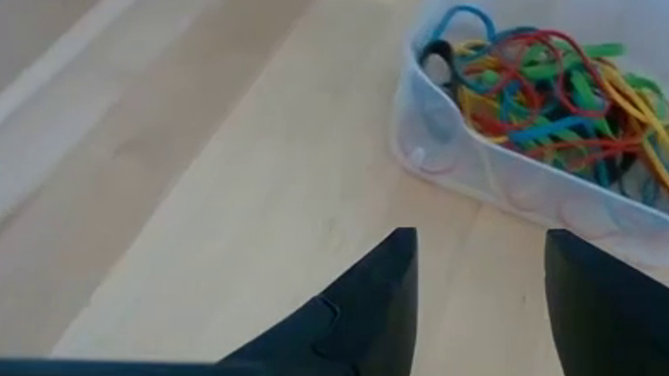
pixel column 531, row 336 camera range (cm) ... 25.3
est. distance pixel column 365, row 124 to pixel column 599, row 154 (cm) ... 12.7
farther from lens, pixel column 445, row 371 or pixel column 365, row 124 ... pixel column 365, row 124
nearest to cam (pixel column 226, row 50|pixel column 29, row 219) ... pixel column 29, row 219
d(pixel column 29, row 219, pixel column 137, row 40) (cm) ... 10.6
pixel column 137, row 40 depth from viewpoint (cm) ... 29.9
